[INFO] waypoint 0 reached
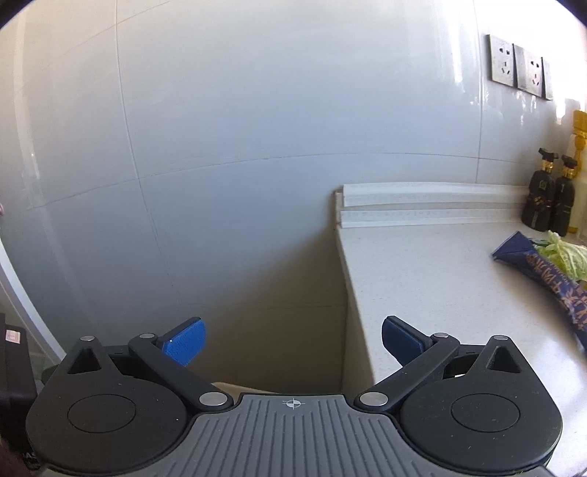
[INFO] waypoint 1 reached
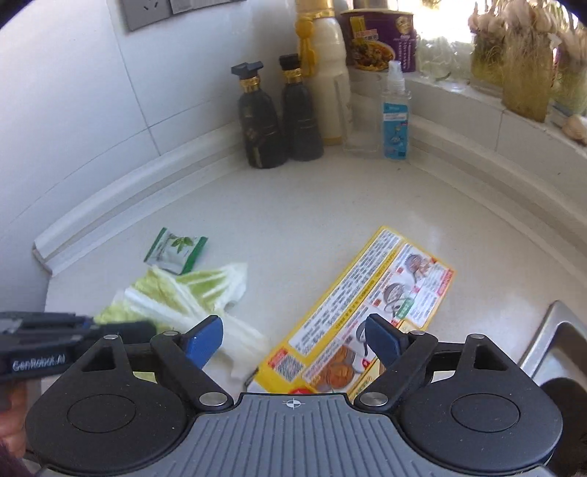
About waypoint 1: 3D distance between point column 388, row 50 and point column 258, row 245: 12.5 in
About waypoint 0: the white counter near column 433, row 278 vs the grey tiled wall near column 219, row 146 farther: The grey tiled wall
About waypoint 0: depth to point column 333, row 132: 14.1 in
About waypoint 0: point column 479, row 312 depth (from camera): 8.9 in
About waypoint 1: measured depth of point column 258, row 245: 10.1 in
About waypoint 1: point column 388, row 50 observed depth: 11.2 in
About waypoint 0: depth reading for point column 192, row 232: 17.4 in
